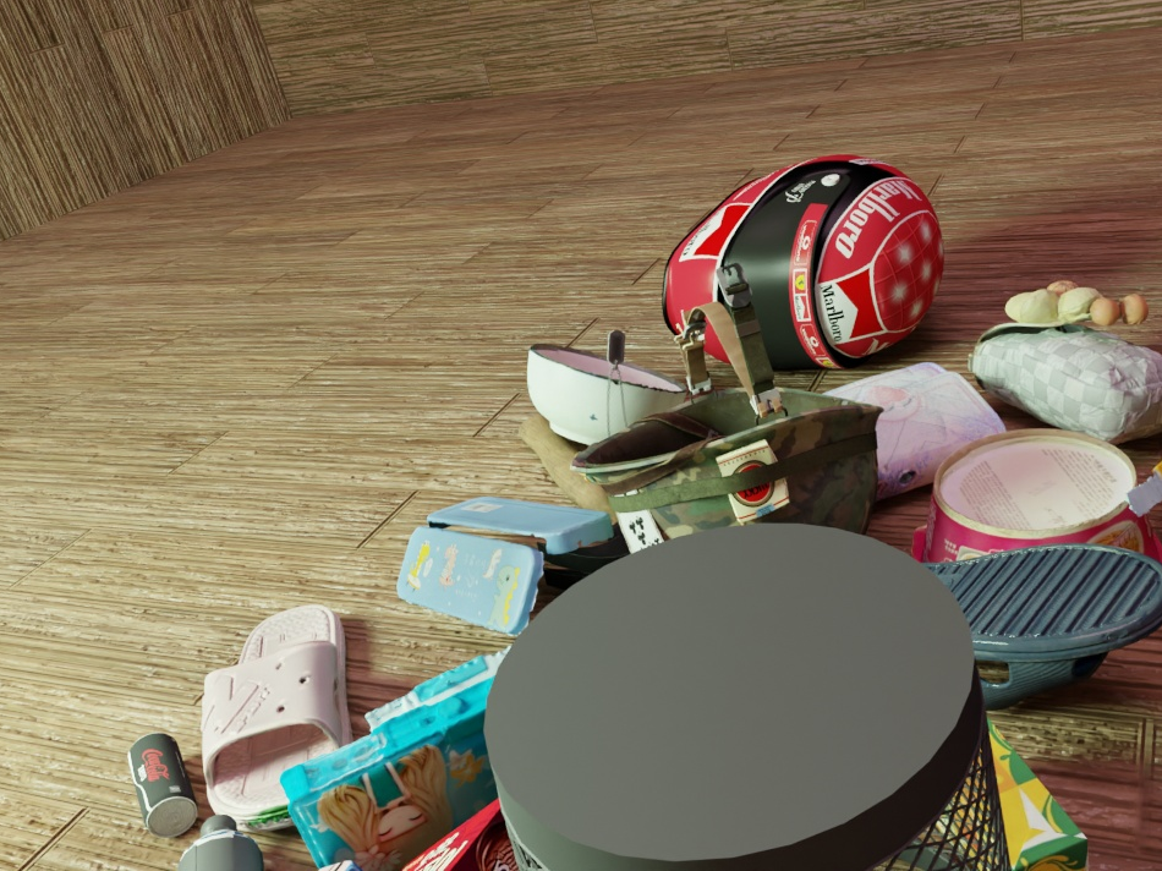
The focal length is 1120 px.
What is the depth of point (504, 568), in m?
0.84
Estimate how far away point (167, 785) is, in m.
0.73
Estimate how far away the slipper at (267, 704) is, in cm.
78.9
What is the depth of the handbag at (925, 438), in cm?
95.3
